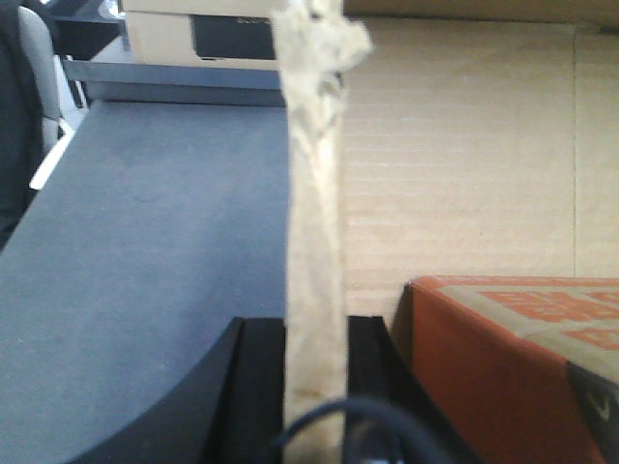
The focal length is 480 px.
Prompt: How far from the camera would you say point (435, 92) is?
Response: It's about 0.266 m away.

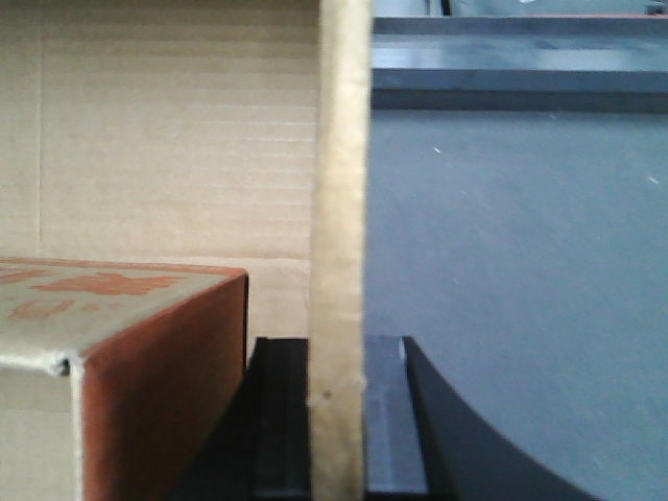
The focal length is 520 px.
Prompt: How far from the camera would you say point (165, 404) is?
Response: It's about 0.140 m away.

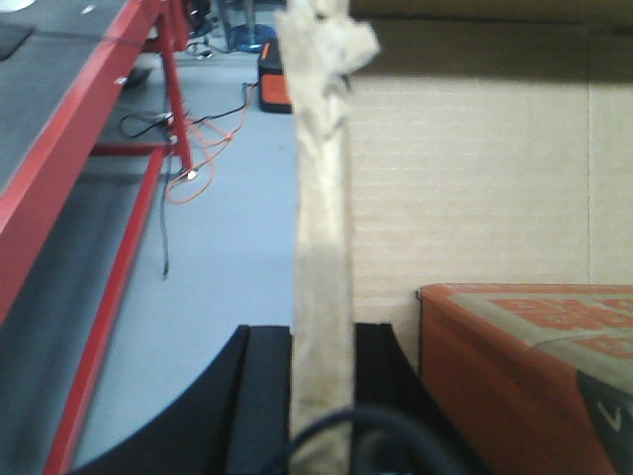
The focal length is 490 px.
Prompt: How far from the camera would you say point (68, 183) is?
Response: It's about 0.923 m away.

